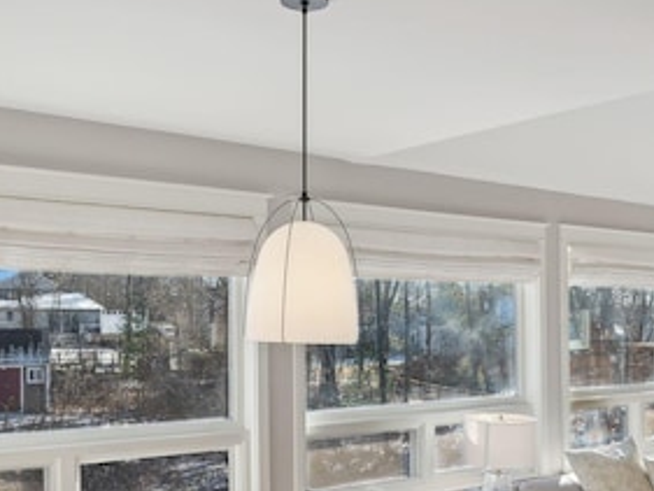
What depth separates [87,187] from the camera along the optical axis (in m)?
3.79

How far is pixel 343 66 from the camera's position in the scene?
3.00 m

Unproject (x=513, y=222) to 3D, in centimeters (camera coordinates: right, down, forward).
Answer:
(111, -13, 511)

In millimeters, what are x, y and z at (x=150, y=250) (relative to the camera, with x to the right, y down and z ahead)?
(-775, 29, 3917)

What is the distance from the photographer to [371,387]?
4668 mm

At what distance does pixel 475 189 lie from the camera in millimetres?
4997

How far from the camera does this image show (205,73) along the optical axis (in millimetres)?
3108

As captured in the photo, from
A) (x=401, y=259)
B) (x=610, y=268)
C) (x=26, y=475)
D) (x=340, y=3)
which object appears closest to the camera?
(x=340, y=3)

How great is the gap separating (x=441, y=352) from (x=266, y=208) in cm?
143

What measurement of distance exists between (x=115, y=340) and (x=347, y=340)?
1.82 metres

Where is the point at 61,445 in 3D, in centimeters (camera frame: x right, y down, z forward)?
(-112, 85, 369)

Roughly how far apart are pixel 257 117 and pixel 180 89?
474mm

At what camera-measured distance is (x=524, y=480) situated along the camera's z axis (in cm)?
427

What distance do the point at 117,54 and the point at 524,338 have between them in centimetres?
326

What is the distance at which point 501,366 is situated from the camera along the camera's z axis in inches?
206

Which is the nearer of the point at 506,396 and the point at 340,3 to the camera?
the point at 340,3

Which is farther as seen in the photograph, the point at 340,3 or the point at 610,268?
the point at 610,268

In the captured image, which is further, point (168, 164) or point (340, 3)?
point (168, 164)

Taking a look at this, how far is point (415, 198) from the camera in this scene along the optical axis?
187 inches

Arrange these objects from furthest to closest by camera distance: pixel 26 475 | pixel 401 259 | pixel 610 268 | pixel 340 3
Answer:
pixel 610 268, pixel 401 259, pixel 26 475, pixel 340 3

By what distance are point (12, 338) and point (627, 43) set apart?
8.76 ft

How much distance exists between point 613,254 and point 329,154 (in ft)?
7.39

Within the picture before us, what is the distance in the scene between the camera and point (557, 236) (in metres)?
5.35
